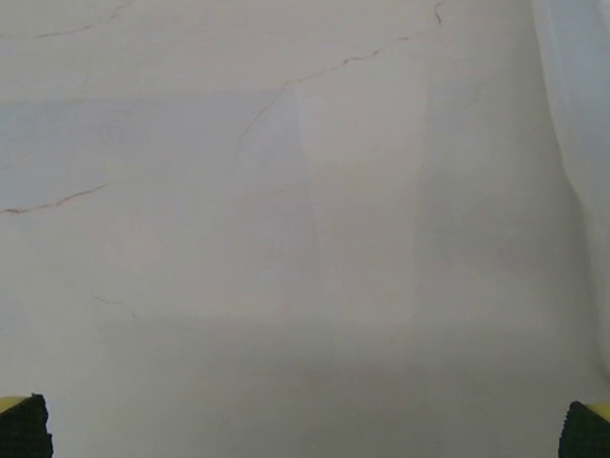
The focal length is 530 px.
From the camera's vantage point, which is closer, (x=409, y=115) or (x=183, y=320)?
(x=183, y=320)

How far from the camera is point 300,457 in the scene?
0.519 ft

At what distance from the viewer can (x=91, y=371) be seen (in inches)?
7.29

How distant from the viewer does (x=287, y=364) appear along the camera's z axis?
179 millimetres

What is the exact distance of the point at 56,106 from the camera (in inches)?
11.78

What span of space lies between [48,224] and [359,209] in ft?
0.461

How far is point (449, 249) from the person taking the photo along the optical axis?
20.2cm

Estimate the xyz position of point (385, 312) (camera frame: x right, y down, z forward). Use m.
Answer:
(0.029, 0.030, 0.188)

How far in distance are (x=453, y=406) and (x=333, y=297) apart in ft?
0.184

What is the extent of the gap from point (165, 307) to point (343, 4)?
0.233 meters

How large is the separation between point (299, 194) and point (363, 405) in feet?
0.321

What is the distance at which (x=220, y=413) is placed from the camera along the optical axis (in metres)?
0.170

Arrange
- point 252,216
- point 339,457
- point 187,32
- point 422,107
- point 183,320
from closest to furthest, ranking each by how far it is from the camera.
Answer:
point 339,457
point 183,320
point 252,216
point 422,107
point 187,32

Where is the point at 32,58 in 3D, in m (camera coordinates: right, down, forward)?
(-0.176, -0.111, 0.338)

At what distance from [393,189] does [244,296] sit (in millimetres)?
79

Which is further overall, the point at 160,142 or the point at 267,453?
the point at 160,142

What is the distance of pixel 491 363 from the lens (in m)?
0.171

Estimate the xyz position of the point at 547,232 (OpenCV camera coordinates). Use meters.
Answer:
(0.093, 0.001, 0.202)

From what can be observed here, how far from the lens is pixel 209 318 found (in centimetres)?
19.4

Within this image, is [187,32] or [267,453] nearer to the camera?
[267,453]

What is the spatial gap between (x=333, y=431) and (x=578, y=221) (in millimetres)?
124

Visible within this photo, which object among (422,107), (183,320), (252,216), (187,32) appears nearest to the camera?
(183,320)

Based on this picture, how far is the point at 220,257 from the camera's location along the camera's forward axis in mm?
213
